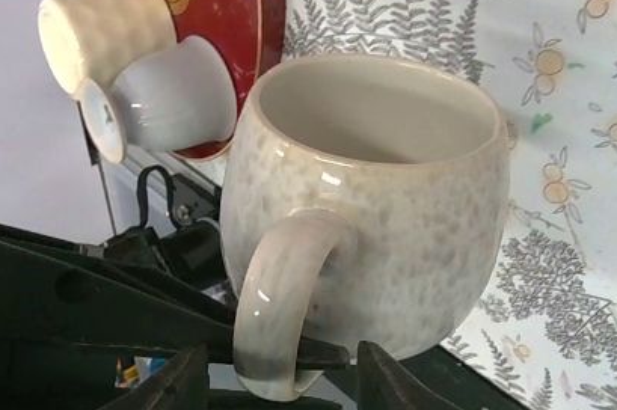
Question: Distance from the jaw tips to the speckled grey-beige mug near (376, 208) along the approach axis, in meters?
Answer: 0.032 m

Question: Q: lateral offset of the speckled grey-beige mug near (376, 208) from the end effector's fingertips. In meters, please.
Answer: right by 0.025 m

